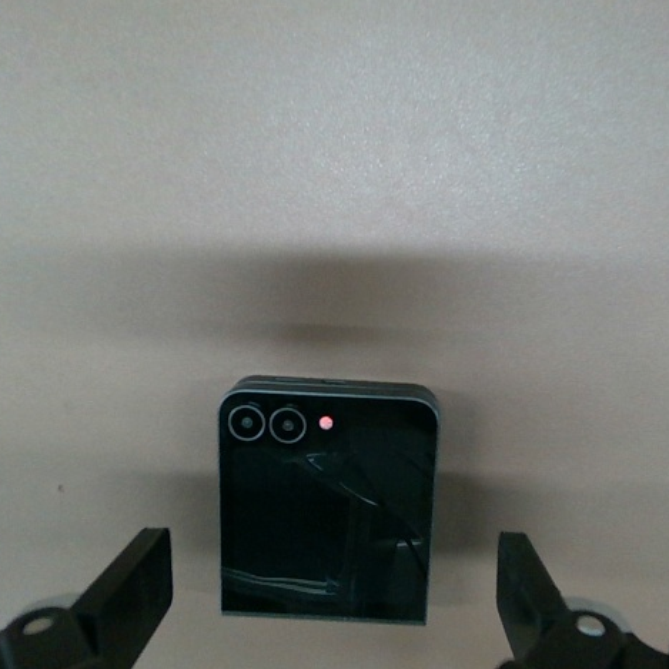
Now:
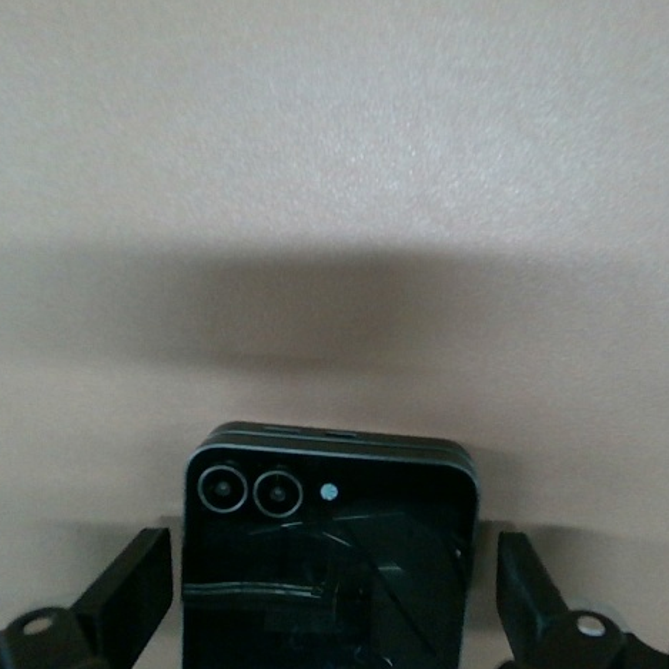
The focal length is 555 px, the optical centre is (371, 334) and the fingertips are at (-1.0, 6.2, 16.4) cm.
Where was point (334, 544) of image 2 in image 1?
[331, 462]
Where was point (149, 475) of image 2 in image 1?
[190, 418]
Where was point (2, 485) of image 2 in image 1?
[77, 431]
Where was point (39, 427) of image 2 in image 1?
[104, 384]
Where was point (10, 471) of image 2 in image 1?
[83, 420]
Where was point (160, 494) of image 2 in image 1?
[199, 433]
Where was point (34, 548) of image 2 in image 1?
[104, 480]
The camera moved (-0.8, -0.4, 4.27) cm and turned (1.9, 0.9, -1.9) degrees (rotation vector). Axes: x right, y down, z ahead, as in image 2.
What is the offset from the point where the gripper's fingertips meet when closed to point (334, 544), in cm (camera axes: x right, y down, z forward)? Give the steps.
Same point in image 1: (331, 462)
Lens distortion: small
With the camera's turn undone = (331, 462) rotated by (-1.9, -0.9, 1.9) degrees = (317, 480)
Shift in y = 480 - 544 = -64 px
Pixels from centre = 480 - 334 = 146 px
Depth = (focal length * move down - pixels from centre * move ahead) / shift = (555 * (-0.4) - 146 * 4.27) / (-64) = (-222 - 623.42) / (-64) = -845.42 / (-64) = 13.2 cm
Right of the camera = (x - centre x) * depth / focal length = (334 - 371) * 13.2 / 555 = -0.9 cm
Down from the camera = (y - centre y) * depth / focal length = (544 - 334) * 13.2 / 555 = 5.0 cm
From the fingertips = (right, down, depth) - fingertips = (-0.9, 5.0, 13.2) - (-1.0, 6.2, 16.4) = (0.1, -1.2, -3.2) cm
If I closed now, would that point be between the fingertips? maybe
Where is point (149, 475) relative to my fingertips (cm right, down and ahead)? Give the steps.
Same point in image 1: (190, 418)
Lens distortion: small
With the camera's turn undone = (190, 418) rotated by (-1.9, -0.9, 1.9) degrees = (176, 431)
Shift in y = 431 - 475 = -44 px
Pixels from centre = 431 - 334 = 97 px
Depth = (focal length * move down - pixels from centre * move ahead) / shift = (555 * (-0.4) - 97 * 4.27) / (-44) = (-222 - 414.19) / (-44) = -636.19 / (-44) = 14.5 cm
Right of the camera = (x - centre x) * depth / focal length = (149 - 371) * 14.5 / 555 = -5.8 cm
Down from the camera = (y - centre y) * depth / focal length = (475 - 334) * 14.5 / 555 = 3.7 cm
From the fingertips = (right, down, depth) - fingertips = (-5.8, 3.7, 14.5) - (-1.0, 6.2, 16.4) = (-4.8, -2.5, -1.9) cm
If I closed now, would that point be between the fingertips? no
